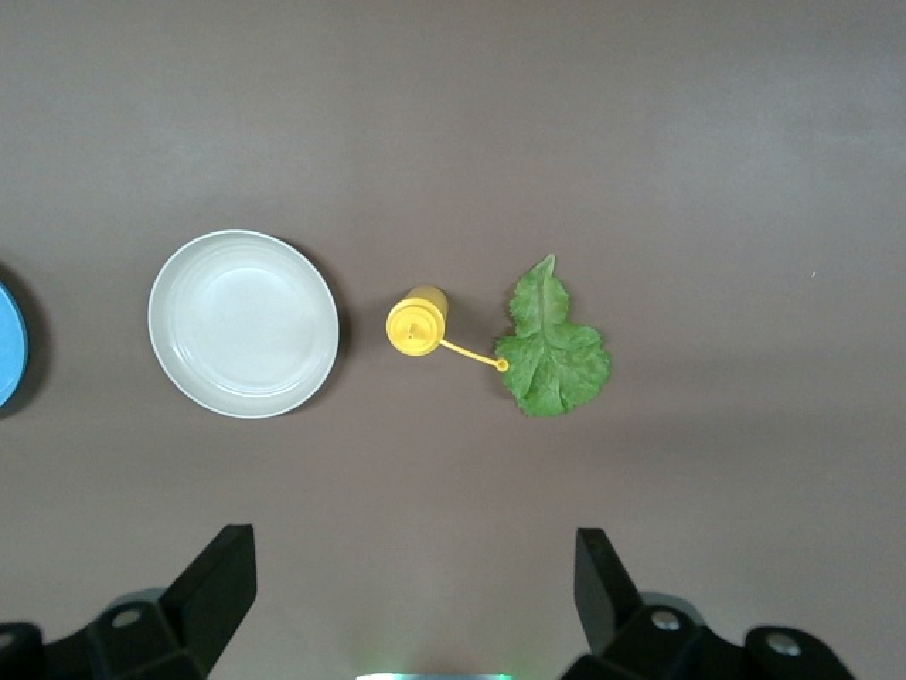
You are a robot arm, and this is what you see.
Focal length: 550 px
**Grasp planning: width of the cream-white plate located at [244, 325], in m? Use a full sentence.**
The cream-white plate located at [244, 325] has a width of 0.195 m.

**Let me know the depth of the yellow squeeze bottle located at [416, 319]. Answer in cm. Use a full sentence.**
The camera sees the yellow squeeze bottle located at [416, 319] at a depth of 42.3 cm.

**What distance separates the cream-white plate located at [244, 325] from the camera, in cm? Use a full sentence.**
The depth of the cream-white plate located at [244, 325] is 58.3 cm.

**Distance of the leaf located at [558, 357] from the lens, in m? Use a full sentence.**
The range from the camera to the leaf located at [558, 357] is 0.576 m.

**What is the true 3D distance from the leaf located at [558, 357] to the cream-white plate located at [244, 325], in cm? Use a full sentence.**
The vector from the leaf located at [558, 357] to the cream-white plate located at [244, 325] has a length of 33.5 cm.

